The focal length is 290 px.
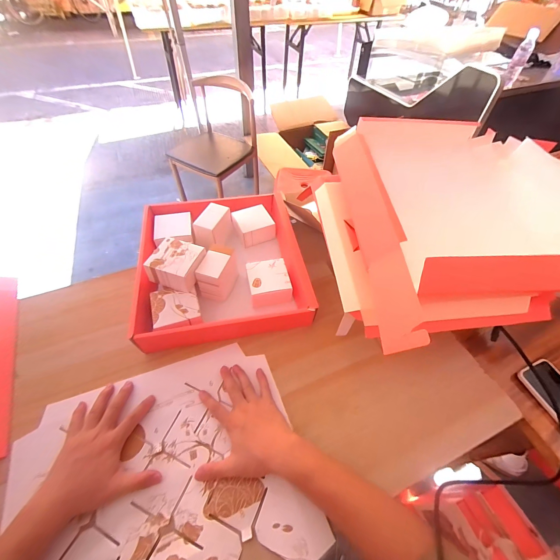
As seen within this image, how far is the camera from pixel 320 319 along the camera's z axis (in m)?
0.599

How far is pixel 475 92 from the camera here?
5.222 feet

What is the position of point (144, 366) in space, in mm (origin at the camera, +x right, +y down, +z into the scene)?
(-262, 167, 553)

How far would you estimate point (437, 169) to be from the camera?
67.4cm

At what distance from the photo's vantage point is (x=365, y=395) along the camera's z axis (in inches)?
19.69

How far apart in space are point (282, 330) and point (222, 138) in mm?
1541

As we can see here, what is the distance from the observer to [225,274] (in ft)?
1.956

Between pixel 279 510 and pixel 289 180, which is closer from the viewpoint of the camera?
pixel 279 510

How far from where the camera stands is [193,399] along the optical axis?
50.4 centimetres

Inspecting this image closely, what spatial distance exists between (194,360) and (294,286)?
0.247 metres

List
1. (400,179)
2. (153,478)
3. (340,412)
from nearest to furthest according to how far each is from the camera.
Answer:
(153,478) → (340,412) → (400,179)

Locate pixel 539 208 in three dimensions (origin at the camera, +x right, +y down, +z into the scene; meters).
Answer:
(0.500, -0.138, 0.552)

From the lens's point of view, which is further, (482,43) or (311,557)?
(482,43)

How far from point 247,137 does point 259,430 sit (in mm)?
1835

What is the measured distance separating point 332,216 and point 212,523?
0.559 m

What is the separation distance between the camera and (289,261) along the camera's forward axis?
634 millimetres

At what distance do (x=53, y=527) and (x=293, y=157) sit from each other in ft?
5.794

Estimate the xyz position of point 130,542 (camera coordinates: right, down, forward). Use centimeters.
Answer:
(-20.0, 35.0, 38.2)

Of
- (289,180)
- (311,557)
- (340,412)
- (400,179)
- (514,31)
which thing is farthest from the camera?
(514,31)

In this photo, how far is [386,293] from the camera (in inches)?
15.71

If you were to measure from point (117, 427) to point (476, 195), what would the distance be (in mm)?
818

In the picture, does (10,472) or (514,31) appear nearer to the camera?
(10,472)

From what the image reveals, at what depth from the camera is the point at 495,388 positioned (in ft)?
1.698
